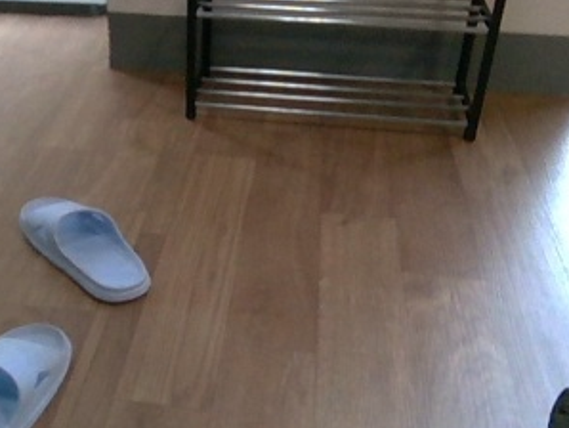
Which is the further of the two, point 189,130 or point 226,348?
point 189,130

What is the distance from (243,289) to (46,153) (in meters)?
0.476

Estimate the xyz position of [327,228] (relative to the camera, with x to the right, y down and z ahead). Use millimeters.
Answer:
(57, 20, 1089)

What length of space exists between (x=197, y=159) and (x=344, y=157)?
0.240m

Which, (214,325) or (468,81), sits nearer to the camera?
(214,325)

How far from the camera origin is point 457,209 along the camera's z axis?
116.1 cm

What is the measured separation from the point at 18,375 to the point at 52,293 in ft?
0.693

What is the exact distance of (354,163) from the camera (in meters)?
1.263

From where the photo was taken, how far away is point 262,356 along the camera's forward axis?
0.849 metres

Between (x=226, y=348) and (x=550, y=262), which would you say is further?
(x=550, y=262)

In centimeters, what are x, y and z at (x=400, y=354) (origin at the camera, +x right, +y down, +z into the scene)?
(12.6, 15.7, 87.3)

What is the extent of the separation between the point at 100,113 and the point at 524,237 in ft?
2.429

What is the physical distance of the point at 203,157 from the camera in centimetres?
124.3

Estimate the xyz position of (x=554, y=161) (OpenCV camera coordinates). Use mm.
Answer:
(434, -85, 1314)

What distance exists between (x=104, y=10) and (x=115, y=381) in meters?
1.234

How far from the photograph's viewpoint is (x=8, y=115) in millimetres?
1331

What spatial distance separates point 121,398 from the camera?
77.4cm

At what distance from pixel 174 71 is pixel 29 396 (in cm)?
94.2

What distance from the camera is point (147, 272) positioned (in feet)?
3.053

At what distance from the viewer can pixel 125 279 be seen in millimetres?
898

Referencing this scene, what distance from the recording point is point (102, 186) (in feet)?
3.755

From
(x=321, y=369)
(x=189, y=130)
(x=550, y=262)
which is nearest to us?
(x=321, y=369)

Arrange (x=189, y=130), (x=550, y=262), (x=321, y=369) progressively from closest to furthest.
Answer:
(x=321, y=369), (x=550, y=262), (x=189, y=130)
